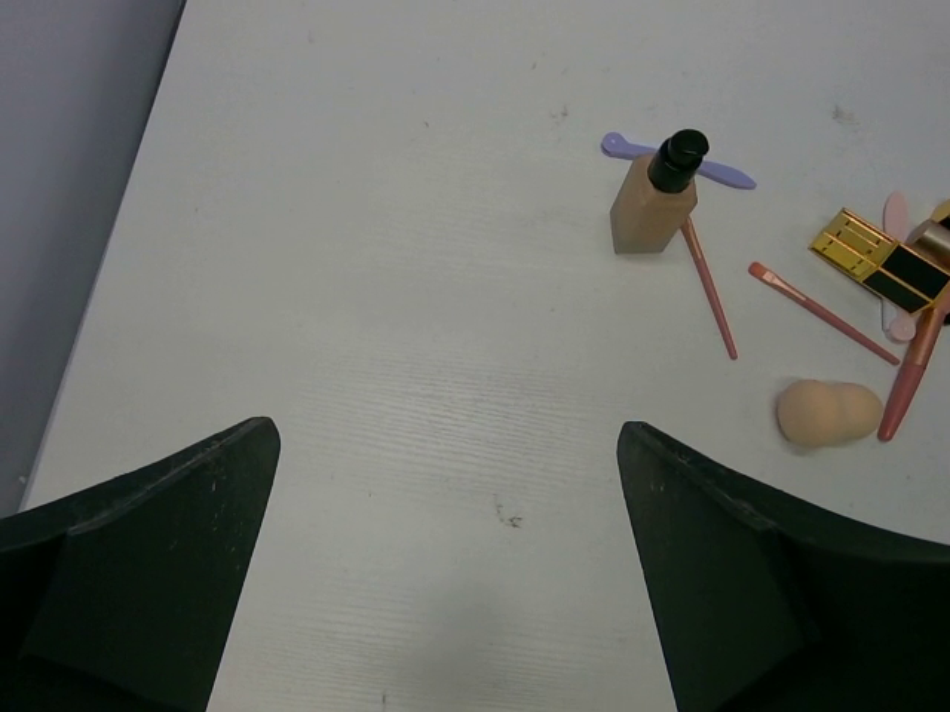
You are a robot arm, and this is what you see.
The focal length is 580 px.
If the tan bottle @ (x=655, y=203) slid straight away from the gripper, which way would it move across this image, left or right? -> right
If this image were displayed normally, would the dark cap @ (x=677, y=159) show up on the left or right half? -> right
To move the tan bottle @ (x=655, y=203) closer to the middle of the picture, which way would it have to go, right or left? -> left
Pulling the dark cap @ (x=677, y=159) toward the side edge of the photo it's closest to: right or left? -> right
